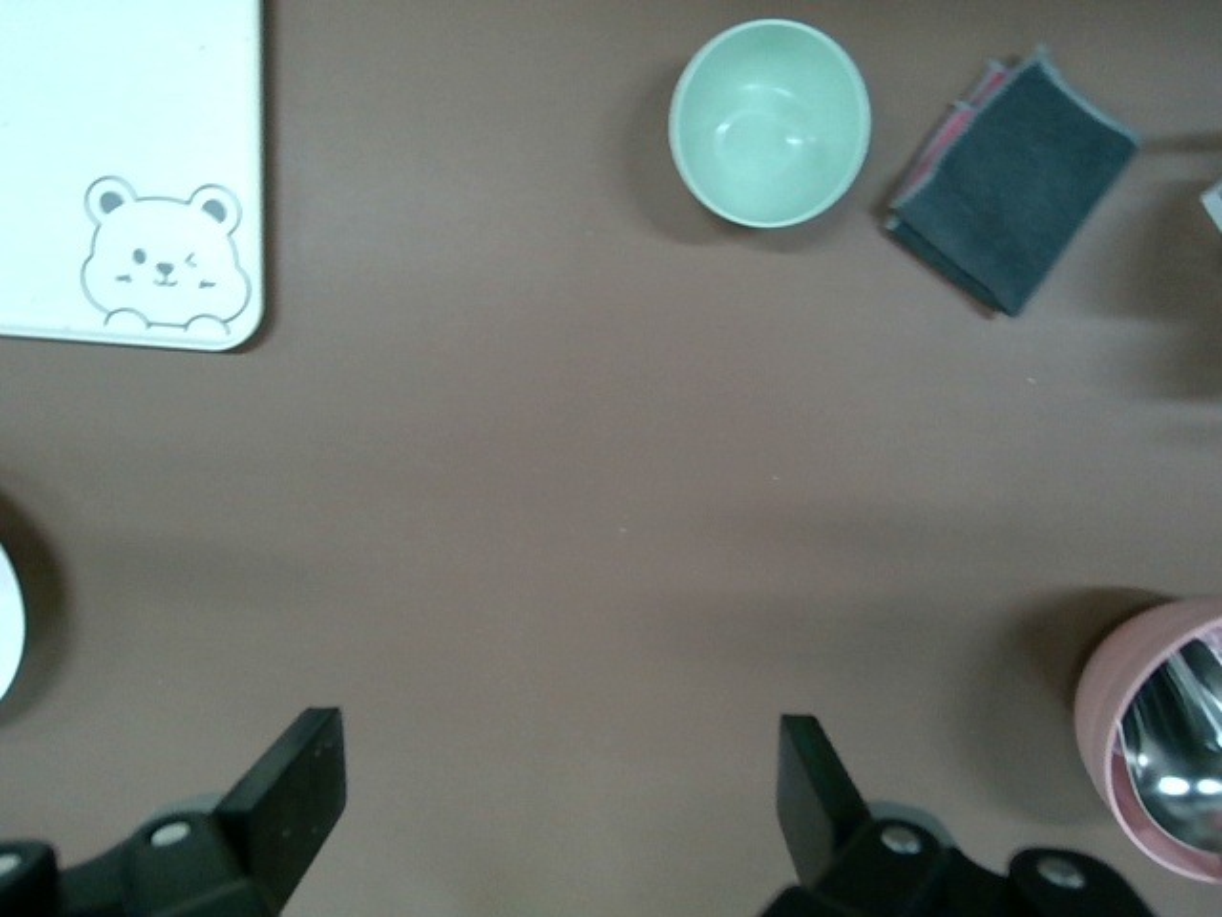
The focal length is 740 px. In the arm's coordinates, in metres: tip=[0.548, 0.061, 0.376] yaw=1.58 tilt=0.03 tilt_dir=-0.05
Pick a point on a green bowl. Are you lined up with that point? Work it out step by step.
Green bowl: at (770, 106)
Spot straight below the gripper: (596, 466)
Gap right in the image ~ 0.116 m
Gap up in the image ~ 0.239 m
Image right, in the arm's axes = (cos(yaw), sin(yaw)) = (cos(1.58), sin(1.58)) = (-0.009, 1.000)
Image up, in the arm's axes = (-sin(yaw), cos(yaw)) = (-1.000, -0.009)
Move = gap right * image right + gap up * image up = 0.116 * (-0.009, 1.000) + 0.239 * (-1.000, -0.009) = (-0.240, 0.114) m
Goal = tip + move = (0.548, 0.061) + (-0.240, 0.114) = (0.308, 0.175) m
Distance to move = sqrt((-0.240)**2 + 0.114**2) = 0.266 m
Lined up (within 0.02 m)? 0.266 >= 0.02, so no
